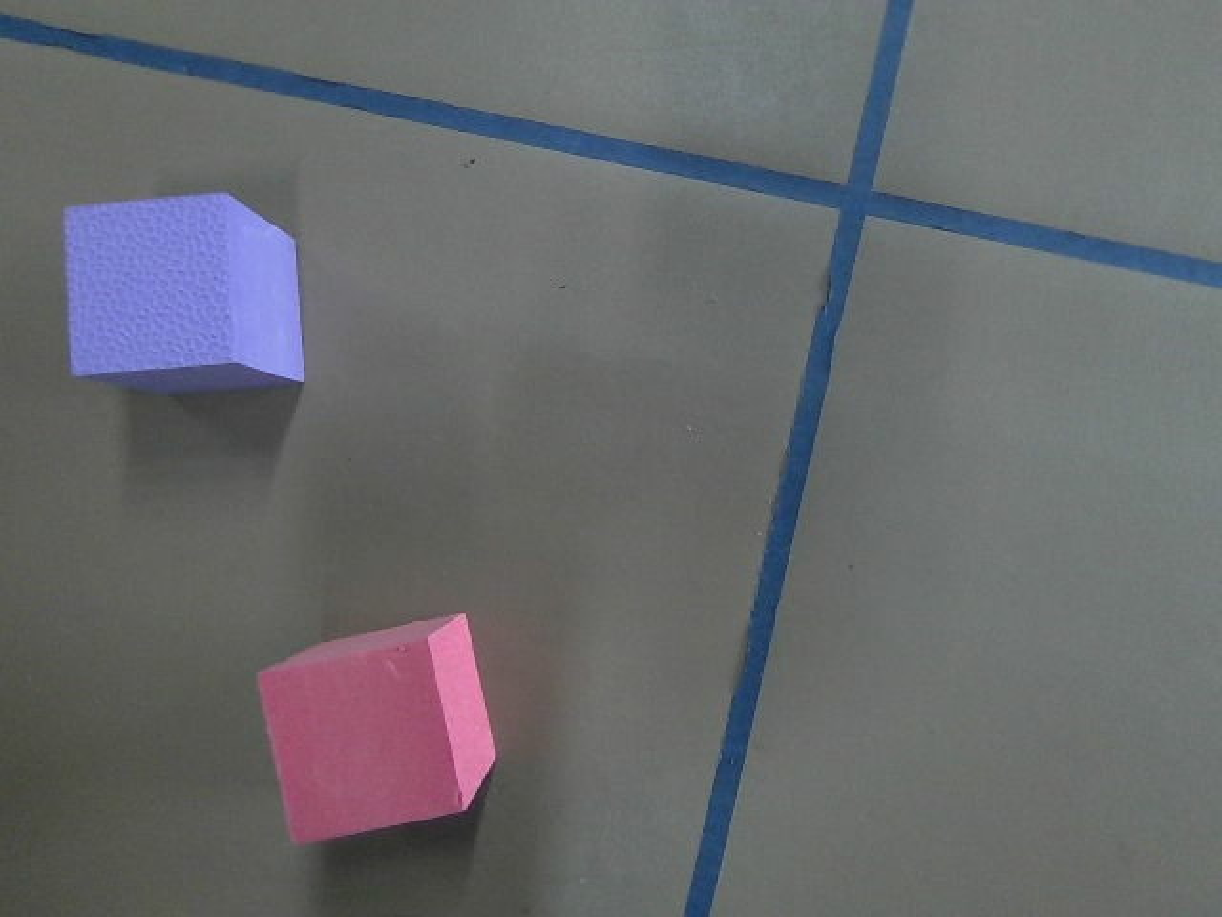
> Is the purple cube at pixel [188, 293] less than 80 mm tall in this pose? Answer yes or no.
Yes
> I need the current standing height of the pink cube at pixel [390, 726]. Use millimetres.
The pink cube at pixel [390, 726] stands 65 mm high.
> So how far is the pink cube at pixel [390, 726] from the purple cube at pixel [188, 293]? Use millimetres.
The 3D distance between the pink cube at pixel [390, 726] and the purple cube at pixel [188, 293] comes to 167 mm.
